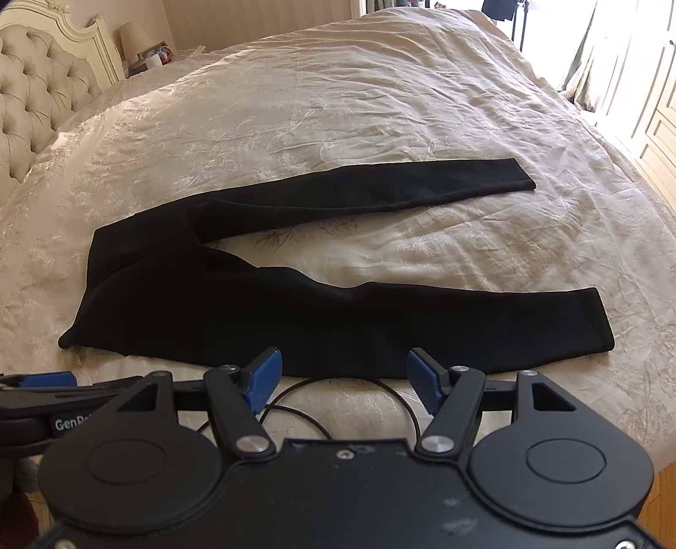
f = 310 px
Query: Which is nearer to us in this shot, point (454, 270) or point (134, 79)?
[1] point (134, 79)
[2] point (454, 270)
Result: 2
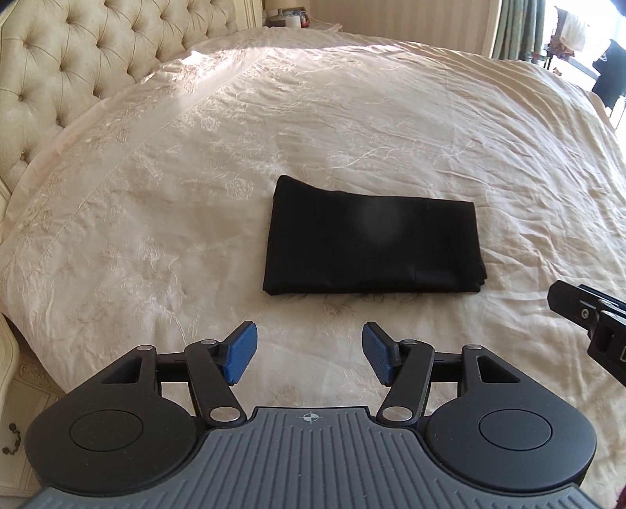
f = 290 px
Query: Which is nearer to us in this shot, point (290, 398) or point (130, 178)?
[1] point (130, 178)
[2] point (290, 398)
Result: 2
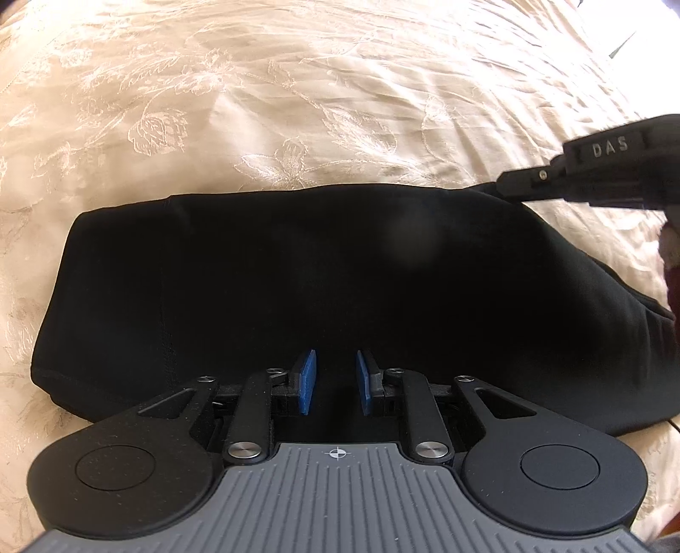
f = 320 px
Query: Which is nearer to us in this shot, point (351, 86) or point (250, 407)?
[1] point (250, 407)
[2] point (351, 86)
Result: 1
